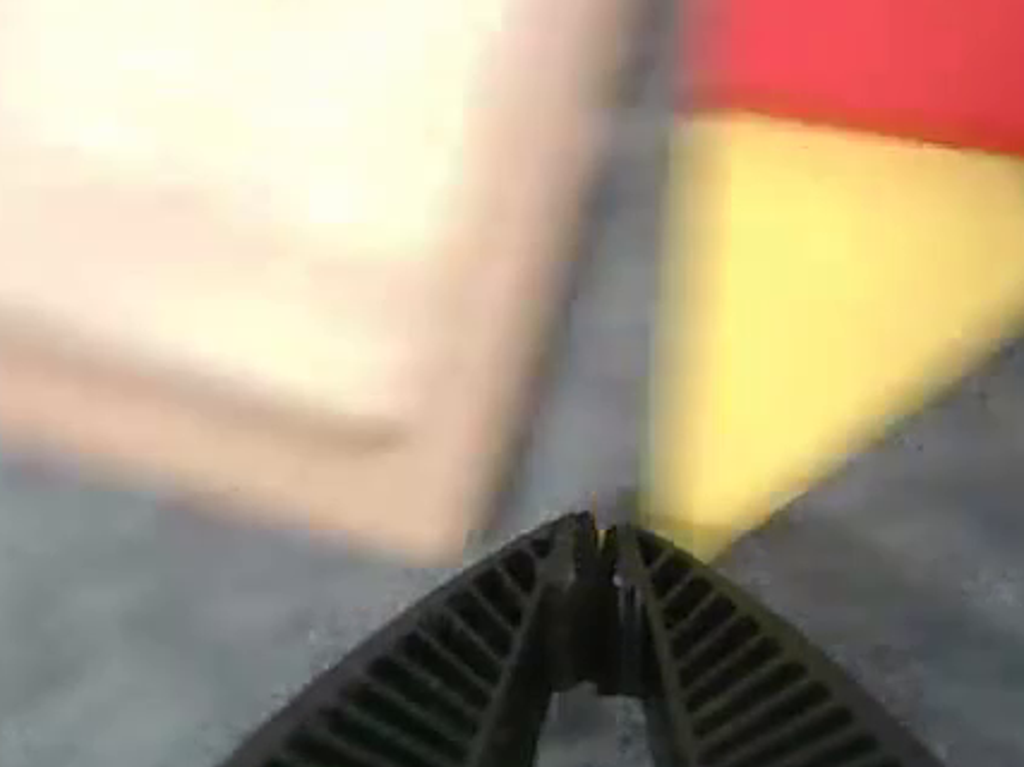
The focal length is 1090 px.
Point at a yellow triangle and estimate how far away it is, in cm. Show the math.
Location: (823, 307)
Edges: (693, 123), (909, 413)
Apparent size = √((909 − 693)² + (413 − 123)²) = 362 px
Actual size ≈ 5.2 cm
Depth = focal length × actual size ÷ apparent size = 1090 × 5.2 ÷ 362 = 15.7 cm
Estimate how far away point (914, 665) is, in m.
0.146
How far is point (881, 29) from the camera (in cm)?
15.4
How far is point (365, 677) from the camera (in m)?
0.097
